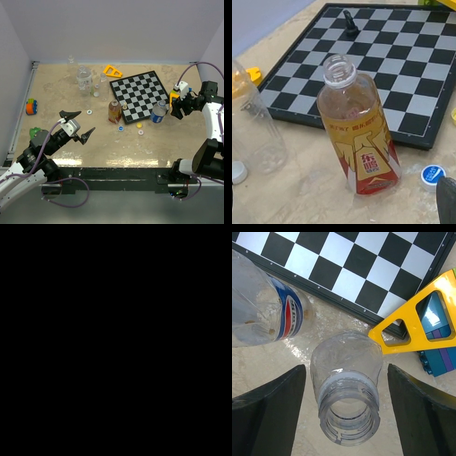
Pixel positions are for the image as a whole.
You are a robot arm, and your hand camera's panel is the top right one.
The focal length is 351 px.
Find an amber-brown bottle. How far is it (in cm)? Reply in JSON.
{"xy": [358, 132], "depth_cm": 34.2}
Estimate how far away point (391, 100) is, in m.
0.500
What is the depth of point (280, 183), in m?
0.473
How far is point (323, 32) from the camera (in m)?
0.660
